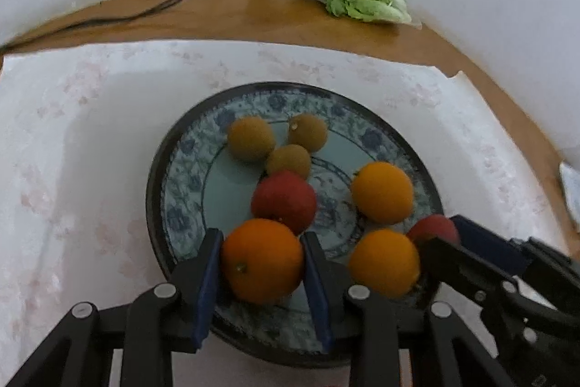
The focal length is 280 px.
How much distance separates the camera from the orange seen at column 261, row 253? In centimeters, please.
10.1 cm
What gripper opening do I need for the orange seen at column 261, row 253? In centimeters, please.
3.2 cm
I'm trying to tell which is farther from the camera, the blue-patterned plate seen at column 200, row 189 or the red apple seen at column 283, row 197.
The blue-patterned plate
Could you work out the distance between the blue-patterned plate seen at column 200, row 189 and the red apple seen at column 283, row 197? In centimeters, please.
4.7 cm
